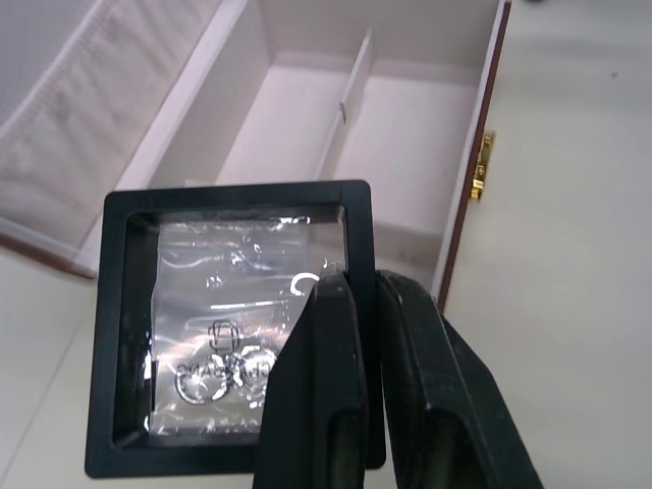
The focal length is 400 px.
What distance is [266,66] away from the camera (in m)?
0.302

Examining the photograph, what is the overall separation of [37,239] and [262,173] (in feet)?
0.431

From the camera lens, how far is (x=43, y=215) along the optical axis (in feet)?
0.636

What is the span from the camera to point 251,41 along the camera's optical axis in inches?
11.05

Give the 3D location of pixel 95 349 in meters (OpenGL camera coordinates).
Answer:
(-0.055, -0.026, -0.095)

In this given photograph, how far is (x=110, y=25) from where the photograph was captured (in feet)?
0.701

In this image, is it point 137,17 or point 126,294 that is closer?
point 126,294

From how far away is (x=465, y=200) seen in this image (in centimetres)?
18.7

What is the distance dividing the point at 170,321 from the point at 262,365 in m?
0.027

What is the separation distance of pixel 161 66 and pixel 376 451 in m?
0.246

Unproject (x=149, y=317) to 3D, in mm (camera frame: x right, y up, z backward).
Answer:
(-46, -19, -103)

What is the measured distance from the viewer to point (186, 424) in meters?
0.096

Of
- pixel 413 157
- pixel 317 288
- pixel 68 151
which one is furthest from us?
pixel 413 157

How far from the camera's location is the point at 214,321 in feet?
0.336

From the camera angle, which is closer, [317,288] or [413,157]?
[317,288]

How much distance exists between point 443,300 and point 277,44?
0.227 meters

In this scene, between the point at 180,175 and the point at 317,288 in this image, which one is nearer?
the point at 317,288

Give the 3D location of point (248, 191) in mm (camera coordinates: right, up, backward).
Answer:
(-20, 13, -103)

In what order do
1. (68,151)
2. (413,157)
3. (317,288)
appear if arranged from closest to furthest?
(317,288) → (68,151) → (413,157)

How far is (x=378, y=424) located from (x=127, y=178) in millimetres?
201

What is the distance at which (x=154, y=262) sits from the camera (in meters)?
0.107

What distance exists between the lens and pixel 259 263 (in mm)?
107
